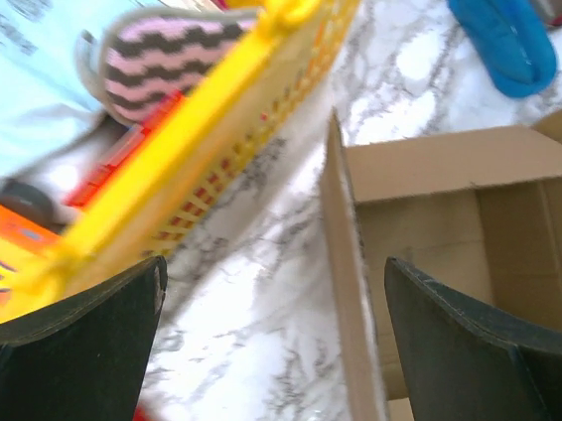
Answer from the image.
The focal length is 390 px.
Seen from the camera, point (252, 272) lies at a depth of 15.3 inches.
From the camera's viewpoint, the farther of point (284, 411) and point (5, 147) is point (284, 411).
Of point (98, 329) and point (161, 398), the more remote from the camera is point (161, 398).
The distance between the lens and point (88, 216) is 6.5 inches.
